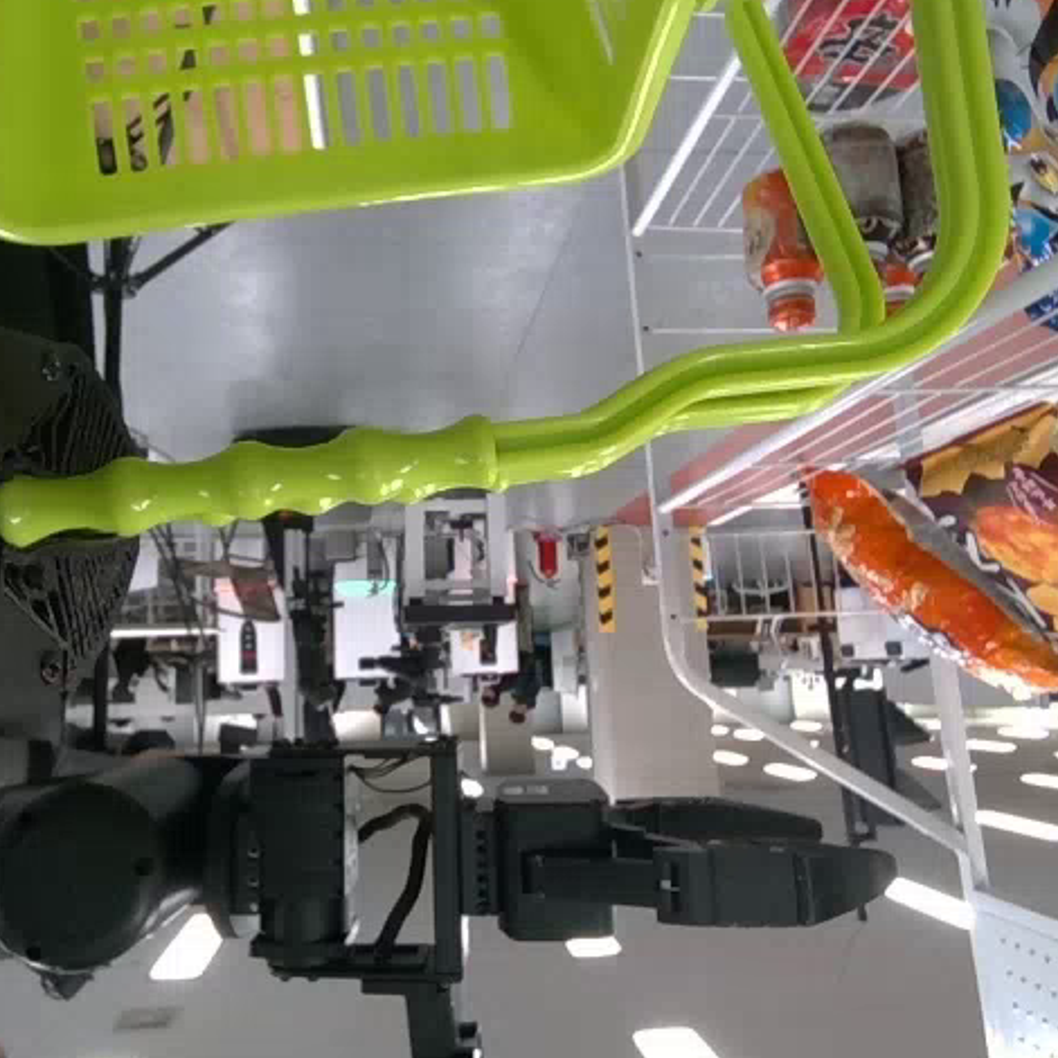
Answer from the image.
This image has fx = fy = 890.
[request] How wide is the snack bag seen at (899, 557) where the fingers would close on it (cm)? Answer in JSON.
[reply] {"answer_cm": 6.0}
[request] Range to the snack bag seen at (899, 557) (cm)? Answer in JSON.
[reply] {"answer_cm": 64.0}
